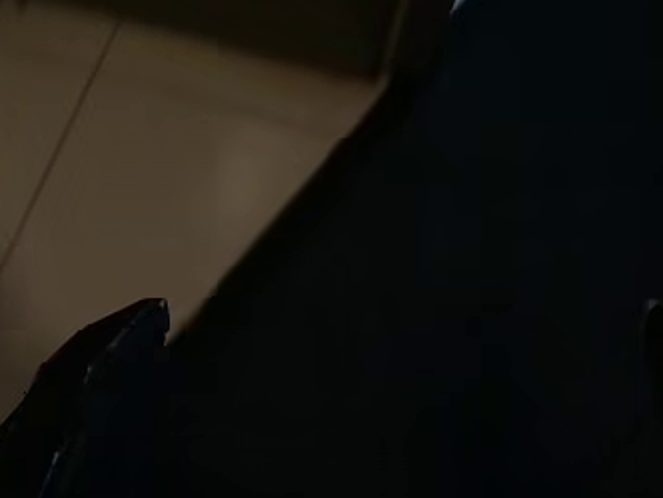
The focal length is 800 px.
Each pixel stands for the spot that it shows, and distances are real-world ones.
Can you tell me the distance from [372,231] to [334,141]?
138 millimetres

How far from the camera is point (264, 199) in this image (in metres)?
0.94

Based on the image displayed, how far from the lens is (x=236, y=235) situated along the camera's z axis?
91.6cm

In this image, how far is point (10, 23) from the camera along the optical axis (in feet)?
3.33

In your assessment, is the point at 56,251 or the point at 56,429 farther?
the point at 56,251

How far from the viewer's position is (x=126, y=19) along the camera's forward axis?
103.0 centimetres

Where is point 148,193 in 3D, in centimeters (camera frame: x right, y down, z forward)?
(-21.2, -6.5, 93.0)

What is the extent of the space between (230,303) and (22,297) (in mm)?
226

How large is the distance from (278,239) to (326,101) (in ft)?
0.69

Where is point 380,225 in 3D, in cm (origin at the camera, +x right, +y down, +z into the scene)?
(5.7, -2.7, 91.9)

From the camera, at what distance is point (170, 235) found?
91.1 cm

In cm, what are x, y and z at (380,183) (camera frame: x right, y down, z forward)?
(5.9, -7.8, 94.3)

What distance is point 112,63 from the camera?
1.00 metres

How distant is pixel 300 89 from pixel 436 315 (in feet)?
1.12

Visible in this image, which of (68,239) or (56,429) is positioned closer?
(56,429)

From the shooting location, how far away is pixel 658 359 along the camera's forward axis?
105 mm

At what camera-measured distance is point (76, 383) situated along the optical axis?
0.278ft

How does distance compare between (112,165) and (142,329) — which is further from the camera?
(112,165)

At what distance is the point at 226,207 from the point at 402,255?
21.2 cm

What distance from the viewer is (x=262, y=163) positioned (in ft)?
3.15
